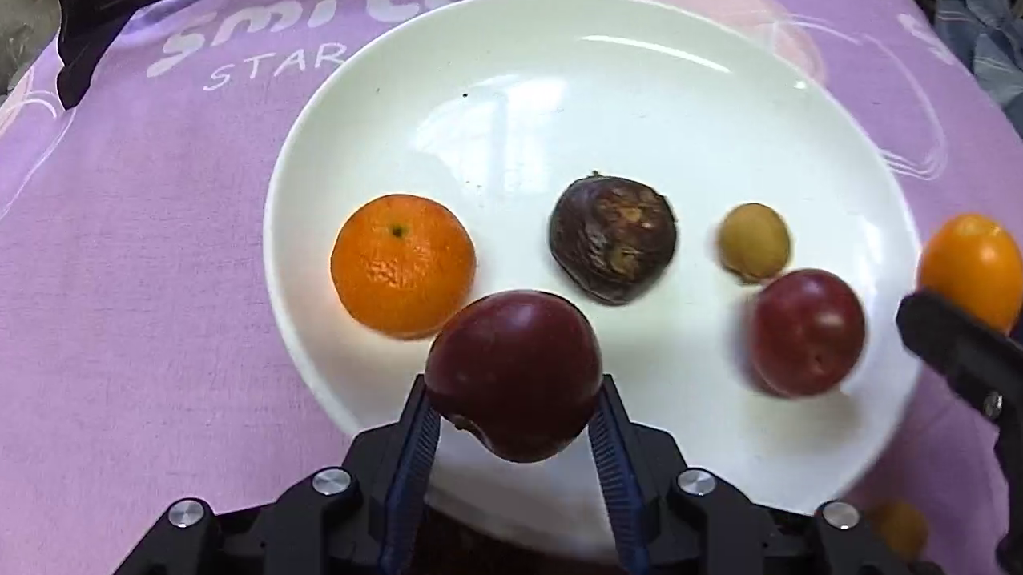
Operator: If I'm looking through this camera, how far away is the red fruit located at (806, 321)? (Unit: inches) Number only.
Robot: 4.9
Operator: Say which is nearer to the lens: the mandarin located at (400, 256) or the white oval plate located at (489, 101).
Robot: mandarin
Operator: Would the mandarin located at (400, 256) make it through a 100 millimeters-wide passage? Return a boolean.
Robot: true
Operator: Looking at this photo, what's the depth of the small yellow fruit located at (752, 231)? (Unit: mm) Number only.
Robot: 160
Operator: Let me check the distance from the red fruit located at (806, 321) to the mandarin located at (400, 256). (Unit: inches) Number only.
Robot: 4.7
